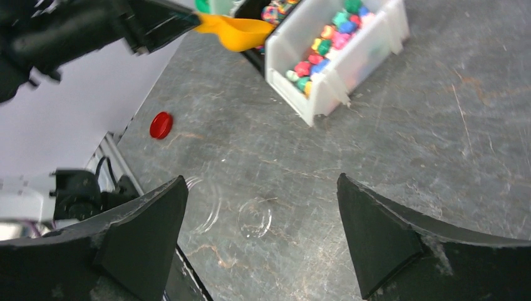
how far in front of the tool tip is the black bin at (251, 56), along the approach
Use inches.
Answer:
Measured along the approach axis, the fingertips are short of the black bin at (251, 56) by 13.0 inches.
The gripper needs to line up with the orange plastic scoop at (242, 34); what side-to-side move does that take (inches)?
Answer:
The TCP must translate sideways to align with the orange plastic scoop at (242, 34), by 1.2 inches left.
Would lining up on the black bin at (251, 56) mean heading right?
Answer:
no
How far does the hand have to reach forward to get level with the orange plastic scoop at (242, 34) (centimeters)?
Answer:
Moving straight along its axis, the tool tip reaches the level of the orange plastic scoop at (242, 34) after 30.2 centimeters.
